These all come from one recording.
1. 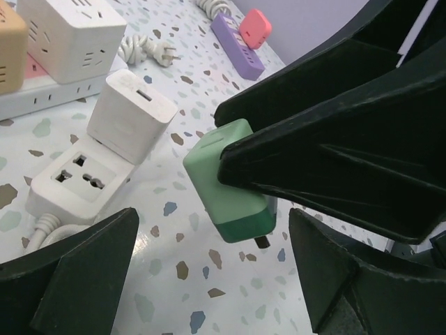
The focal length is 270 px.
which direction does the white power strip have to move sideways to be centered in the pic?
Right.
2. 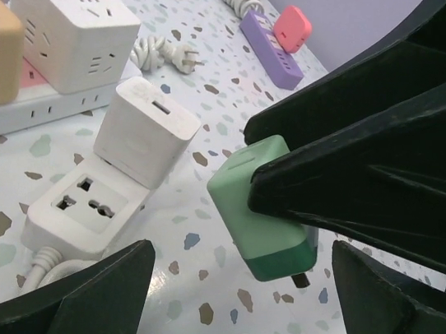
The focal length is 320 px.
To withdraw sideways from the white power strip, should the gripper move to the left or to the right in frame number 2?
Right.
